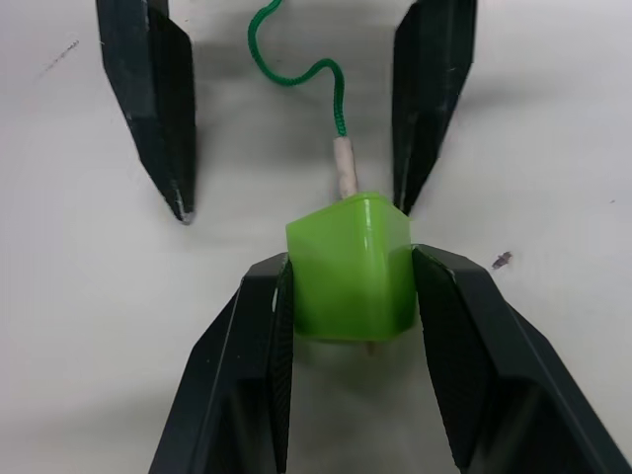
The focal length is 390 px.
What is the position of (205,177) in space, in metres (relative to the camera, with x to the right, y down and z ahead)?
(-0.033, -0.017, 0.117)

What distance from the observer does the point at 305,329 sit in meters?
0.09

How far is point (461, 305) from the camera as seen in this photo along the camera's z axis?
0.07m

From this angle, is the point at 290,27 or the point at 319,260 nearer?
the point at 319,260

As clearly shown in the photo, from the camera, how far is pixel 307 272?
0.09 m

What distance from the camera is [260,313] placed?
7.0cm

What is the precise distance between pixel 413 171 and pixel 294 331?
0.05 m

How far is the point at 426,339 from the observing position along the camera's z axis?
8.8 centimetres

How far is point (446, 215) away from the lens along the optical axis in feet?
0.37

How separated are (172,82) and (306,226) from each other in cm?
5.2

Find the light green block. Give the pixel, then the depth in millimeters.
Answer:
[352, 268], 82 millimeters

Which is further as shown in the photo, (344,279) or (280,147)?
(280,147)

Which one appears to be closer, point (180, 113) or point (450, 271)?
point (450, 271)

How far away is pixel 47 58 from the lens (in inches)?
5.23

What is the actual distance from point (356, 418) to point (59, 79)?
5.53 inches

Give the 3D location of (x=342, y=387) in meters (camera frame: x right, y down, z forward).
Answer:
(0.006, 0.037, 0.093)

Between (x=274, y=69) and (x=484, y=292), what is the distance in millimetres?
101

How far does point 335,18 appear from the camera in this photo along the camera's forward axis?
5.49 inches
